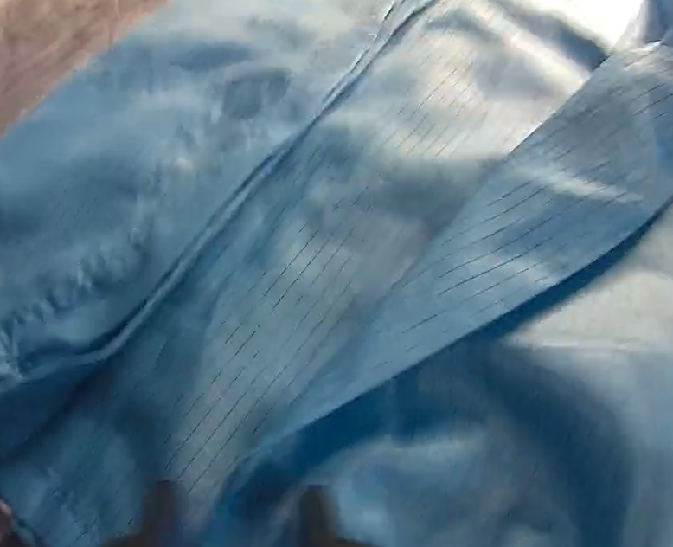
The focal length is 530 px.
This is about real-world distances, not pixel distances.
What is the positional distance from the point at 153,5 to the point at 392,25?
7.23 inches

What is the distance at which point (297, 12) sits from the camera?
317mm

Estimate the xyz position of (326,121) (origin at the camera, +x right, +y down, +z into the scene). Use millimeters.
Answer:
(-3, -77, 261)

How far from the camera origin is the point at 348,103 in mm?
267

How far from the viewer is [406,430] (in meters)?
0.151

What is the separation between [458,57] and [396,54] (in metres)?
0.035

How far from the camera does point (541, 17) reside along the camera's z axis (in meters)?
0.295

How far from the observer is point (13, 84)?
327 mm

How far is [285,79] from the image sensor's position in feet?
0.930

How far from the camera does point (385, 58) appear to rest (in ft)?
0.922

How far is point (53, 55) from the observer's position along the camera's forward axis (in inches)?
13.24

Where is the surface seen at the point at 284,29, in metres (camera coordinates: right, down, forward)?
(-0.026, -0.154, 0.308)

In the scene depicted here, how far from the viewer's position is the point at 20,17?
0.381 meters

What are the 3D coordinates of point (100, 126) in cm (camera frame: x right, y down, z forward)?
(-13.0, -8.8, 27.5)
